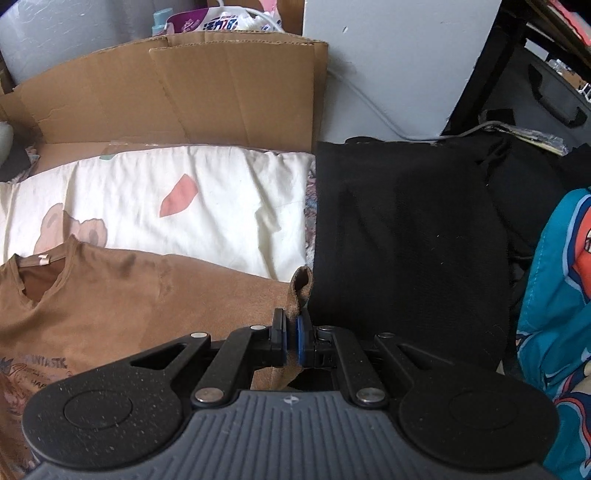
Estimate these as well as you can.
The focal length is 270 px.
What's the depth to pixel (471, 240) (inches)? 11.2 in
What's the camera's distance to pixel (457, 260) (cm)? 26.9 cm
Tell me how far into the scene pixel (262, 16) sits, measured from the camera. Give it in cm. 28.3 cm
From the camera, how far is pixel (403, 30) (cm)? 22.9 cm
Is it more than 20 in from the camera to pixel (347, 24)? No
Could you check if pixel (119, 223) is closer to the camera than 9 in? No
